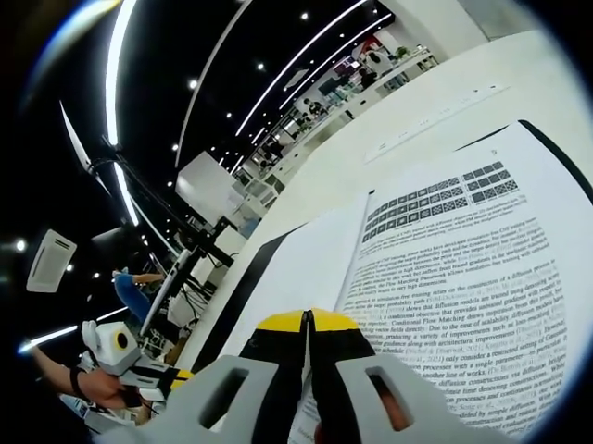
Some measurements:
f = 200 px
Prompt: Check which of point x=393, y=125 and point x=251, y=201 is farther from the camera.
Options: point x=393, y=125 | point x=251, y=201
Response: point x=251, y=201

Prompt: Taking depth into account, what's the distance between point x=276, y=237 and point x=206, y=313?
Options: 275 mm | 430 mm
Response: 275 mm

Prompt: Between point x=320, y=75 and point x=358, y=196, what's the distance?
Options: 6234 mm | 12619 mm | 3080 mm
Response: 6234 mm

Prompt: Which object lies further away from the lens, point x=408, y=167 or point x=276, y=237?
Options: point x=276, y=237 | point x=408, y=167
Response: point x=276, y=237

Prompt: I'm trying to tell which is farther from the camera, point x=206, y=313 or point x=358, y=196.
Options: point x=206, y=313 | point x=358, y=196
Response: point x=206, y=313

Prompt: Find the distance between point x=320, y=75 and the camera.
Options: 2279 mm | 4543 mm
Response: 4543 mm

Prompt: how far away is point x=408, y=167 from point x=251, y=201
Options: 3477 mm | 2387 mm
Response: 3477 mm

